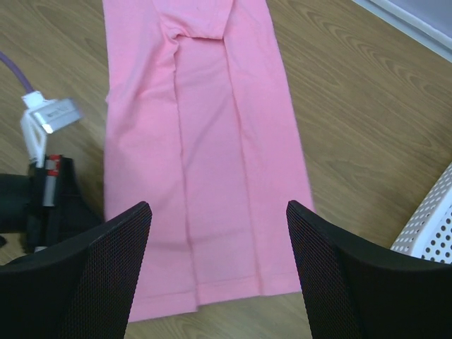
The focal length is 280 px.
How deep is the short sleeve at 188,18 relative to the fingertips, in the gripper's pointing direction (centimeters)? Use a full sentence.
To be level with the short sleeve at 188,18, the gripper must still advance 35.1 cm.

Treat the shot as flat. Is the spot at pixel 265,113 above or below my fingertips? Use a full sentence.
The spot at pixel 265,113 appears above the fingertips in the shot.

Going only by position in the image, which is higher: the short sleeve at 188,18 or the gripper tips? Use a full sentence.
The short sleeve at 188,18 is higher in the image.

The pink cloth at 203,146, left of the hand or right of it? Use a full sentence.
To reach the pink cloth at 203,146, the hand has to go left.

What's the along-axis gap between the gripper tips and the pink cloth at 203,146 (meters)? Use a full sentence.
The approach-axis offset between the TCP and the pink cloth at 203,146 is 0.182 m.

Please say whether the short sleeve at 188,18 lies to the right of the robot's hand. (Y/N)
N

